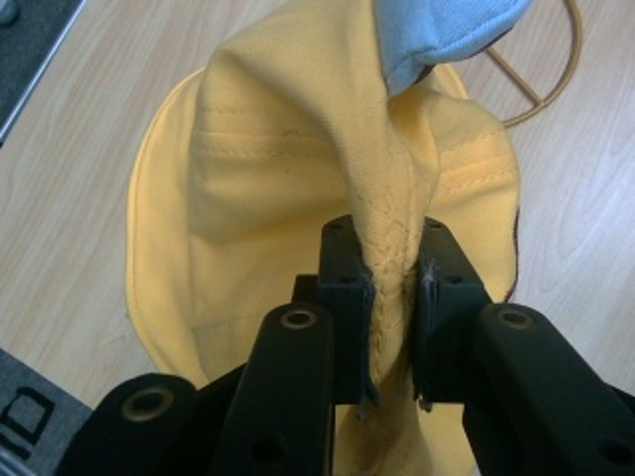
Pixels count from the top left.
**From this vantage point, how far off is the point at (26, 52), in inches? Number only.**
46.2

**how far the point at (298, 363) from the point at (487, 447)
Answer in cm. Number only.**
3.5

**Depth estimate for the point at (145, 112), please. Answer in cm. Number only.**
39.2

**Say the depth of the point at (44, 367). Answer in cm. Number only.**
37.9

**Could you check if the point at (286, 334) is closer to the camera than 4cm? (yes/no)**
no

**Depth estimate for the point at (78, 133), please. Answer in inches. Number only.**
15.8

